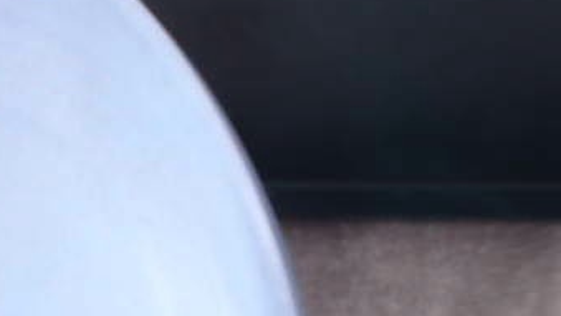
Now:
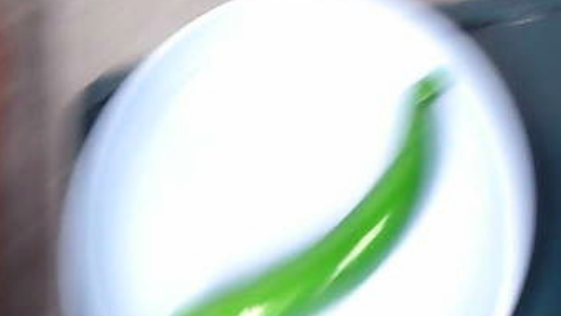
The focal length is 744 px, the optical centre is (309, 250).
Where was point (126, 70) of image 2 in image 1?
out of view
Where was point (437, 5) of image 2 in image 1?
out of view
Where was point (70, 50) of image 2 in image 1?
out of view
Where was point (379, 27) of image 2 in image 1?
out of view
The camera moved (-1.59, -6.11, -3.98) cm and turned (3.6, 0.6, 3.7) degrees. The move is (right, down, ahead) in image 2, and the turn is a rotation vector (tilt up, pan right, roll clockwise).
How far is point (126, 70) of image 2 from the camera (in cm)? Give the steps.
Same point in image 1: out of view, so can't triangulate
Depth by eye ≈ 36.2 cm
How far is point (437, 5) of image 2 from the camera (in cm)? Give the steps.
Same point in image 1: out of view, so can't triangulate
Depth by eye ≈ 29.5 cm
